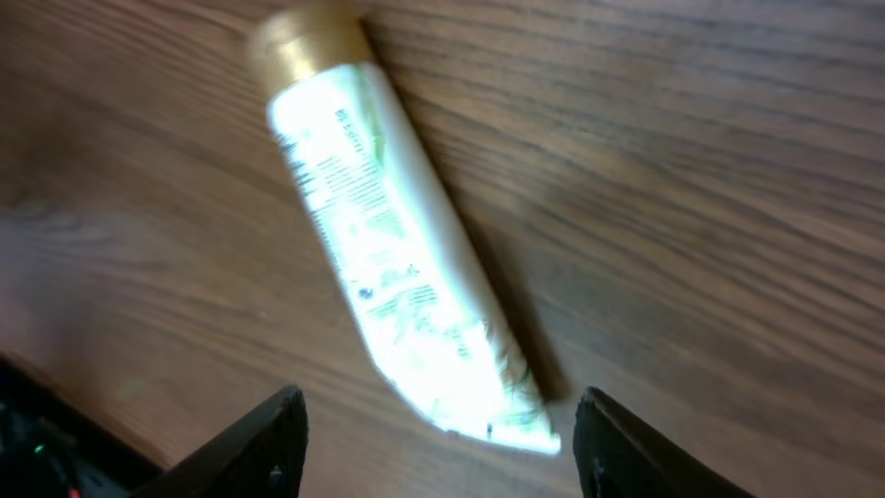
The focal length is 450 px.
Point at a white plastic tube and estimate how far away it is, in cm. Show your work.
Position in the image: (425, 309)
Edge pixels: (336, 272), (455, 216)
Size in the image = sqrt((455 - 336)**2 + (272 - 216)**2) = 132 px
Actual size ~ 5.6 cm
Distance = focal length * actual size / size in the image = 450 * 5.6 / 132 = 19.1 cm
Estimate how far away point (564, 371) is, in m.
0.211
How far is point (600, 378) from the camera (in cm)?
20.5
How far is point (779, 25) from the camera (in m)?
0.145
